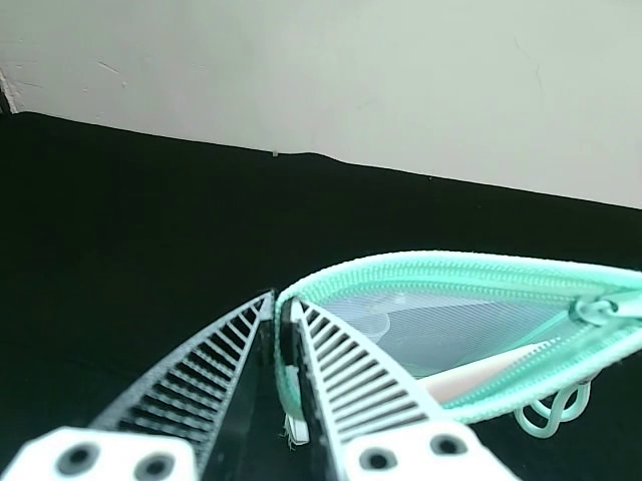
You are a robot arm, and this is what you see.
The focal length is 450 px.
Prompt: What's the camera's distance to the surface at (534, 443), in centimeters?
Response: Its depth is about 26.4 cm.

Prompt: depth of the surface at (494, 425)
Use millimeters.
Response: Approximately 271 mm.

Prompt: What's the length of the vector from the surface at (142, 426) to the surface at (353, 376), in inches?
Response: That's roughly 1.7 in.

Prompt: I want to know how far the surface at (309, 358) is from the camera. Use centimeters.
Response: Roughly 10.9 cm from the viewpoint.

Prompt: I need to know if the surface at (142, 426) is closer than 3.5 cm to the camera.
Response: No.

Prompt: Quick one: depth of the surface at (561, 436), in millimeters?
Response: The surface at (561, 436) sits about 267 mm away.

